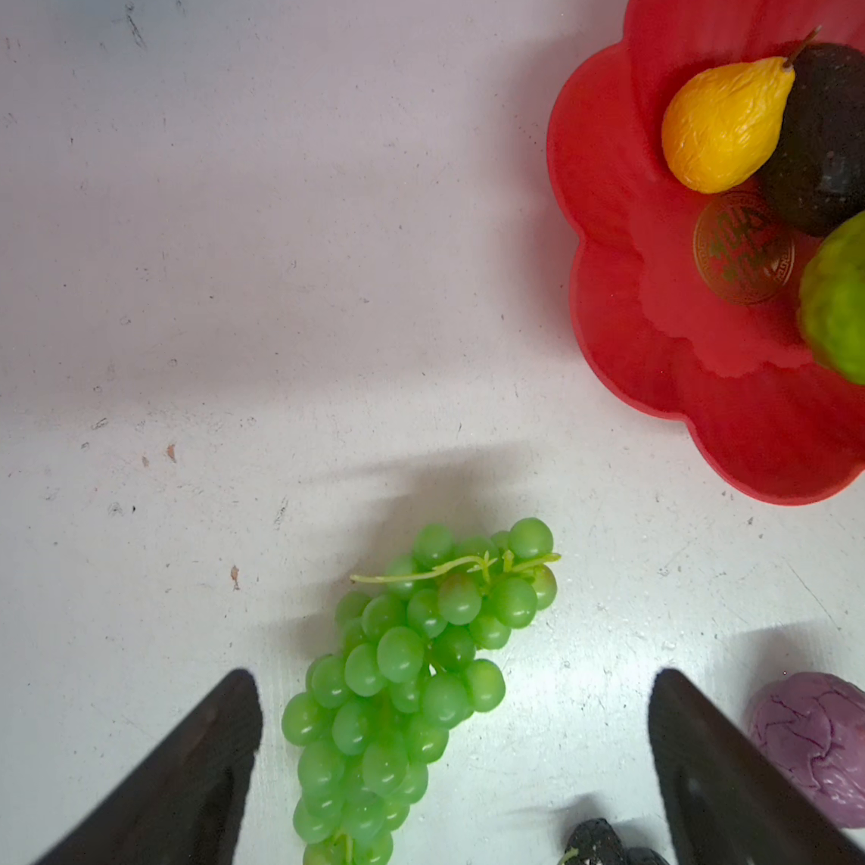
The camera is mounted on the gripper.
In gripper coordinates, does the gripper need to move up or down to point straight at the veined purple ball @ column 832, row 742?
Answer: In the end effector's frame, the vertical direction toward the veined purple ball @ column 832, row 742 is down.
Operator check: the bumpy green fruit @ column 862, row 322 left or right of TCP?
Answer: Hmm, right.
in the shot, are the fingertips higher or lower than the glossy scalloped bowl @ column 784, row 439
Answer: The fingertips are lower in the shot.
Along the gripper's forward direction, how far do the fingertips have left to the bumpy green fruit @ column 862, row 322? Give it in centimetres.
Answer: The bumpy green fruit @ column 862, row 322 is 14.7 cm ahead.
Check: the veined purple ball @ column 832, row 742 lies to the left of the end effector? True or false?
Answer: False
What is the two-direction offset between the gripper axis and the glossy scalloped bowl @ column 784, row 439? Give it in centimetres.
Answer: It's 16.5 cm right and 3.4 cm down in the gripper's frame.
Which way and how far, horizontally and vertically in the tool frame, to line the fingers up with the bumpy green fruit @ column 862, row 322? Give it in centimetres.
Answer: The alignment correction needed for the bumpy green fruit @ column 862, row 322 in the gripper's own frame is 17.8 cm right and 2.3 cm up.
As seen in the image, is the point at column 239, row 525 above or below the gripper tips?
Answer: The point at column 239, row 525 appears above the gripper tips in the image.
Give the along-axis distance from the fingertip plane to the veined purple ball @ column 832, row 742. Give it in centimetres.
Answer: About 7.8 cm along the axis.
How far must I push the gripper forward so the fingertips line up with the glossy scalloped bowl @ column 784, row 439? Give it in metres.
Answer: Approx. 0.154 m.
